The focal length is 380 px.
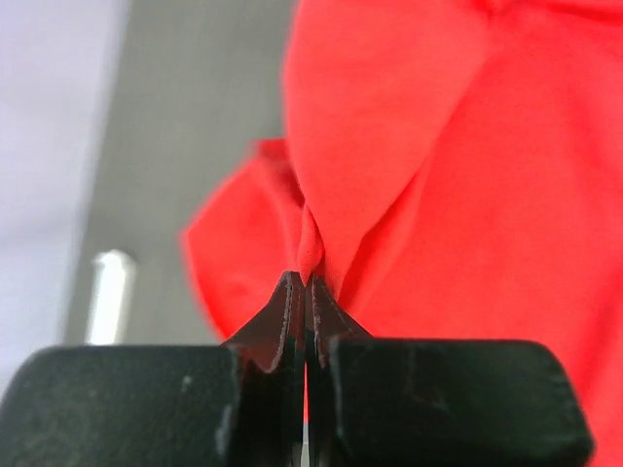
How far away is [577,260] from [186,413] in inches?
13.04

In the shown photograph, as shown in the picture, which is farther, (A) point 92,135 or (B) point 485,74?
(A) point 92,135

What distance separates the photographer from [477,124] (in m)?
0.301

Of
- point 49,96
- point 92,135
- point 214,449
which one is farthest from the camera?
point 92,135

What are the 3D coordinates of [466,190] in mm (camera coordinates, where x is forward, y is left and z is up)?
(303, -123, 36)

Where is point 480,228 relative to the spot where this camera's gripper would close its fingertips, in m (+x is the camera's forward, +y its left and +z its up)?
(0.153, -0.137, 0.024)

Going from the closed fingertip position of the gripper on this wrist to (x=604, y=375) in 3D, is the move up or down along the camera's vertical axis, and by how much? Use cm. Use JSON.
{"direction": "down", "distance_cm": 8.4}

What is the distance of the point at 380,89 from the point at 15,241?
0.455 meters

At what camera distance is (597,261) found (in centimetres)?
28.2

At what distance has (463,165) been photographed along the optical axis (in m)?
0.303

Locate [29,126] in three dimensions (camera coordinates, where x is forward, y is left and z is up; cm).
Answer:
(41.8, 31.3, 12.0)

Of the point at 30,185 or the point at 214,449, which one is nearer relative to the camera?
the point at 214,449

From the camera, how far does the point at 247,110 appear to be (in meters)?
0.404

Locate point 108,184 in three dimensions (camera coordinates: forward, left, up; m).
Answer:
(0.493, 0.265, 0.067)

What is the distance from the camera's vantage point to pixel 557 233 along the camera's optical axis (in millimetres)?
289

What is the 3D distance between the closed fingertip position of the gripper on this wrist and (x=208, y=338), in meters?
0.327

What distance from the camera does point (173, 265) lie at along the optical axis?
0.454m

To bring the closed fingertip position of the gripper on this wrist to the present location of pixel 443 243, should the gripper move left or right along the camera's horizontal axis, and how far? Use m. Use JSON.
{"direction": "right", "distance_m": 0.108}

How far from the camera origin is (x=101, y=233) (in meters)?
0.502

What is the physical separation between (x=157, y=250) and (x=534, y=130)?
412 mm

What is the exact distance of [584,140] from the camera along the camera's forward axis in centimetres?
28.2

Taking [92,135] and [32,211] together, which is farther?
[92,135]

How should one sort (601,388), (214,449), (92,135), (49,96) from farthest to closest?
(92,135) > (49,96) > (601,388) > (214,449)

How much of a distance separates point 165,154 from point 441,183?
0.318 m

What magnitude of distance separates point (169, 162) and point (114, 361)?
0.453 m

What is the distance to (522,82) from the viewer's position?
0.293m

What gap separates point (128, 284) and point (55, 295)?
123 millimetres
